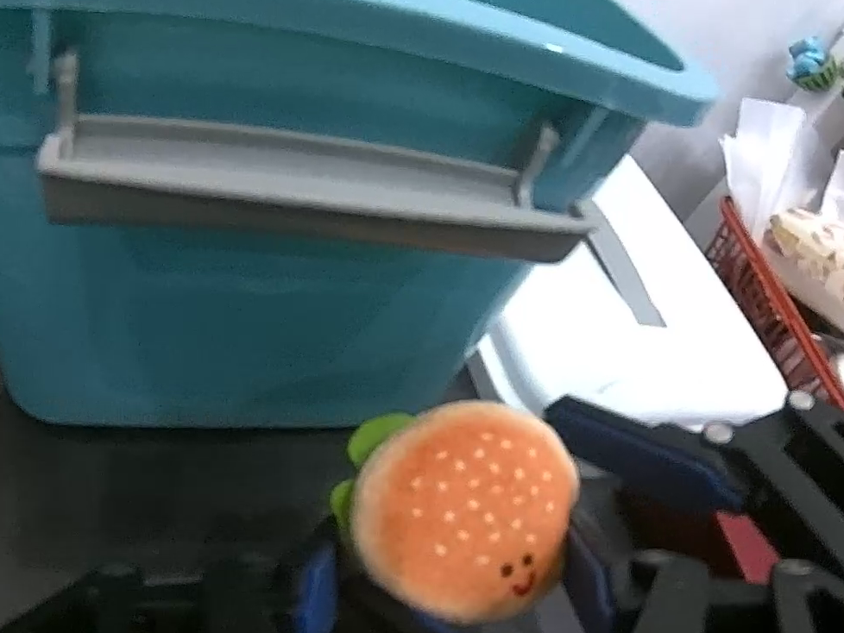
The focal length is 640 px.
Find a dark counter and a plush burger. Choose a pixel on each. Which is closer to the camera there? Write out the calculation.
Dark counter: pixel (72, 460), depth ≈ 15.5 cm
Plush burger: pixel (466, 510), depth ≈ 10.8 cm
Compare the depths: 10.8 < 15.5
Answer: plush burger
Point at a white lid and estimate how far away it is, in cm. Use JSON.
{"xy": [641, 322], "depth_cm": 27.3}
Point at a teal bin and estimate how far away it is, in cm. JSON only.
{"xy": [253, 159], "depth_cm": 9.1}
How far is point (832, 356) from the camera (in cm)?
30.0
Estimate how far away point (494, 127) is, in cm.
11.0
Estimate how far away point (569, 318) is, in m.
0.252
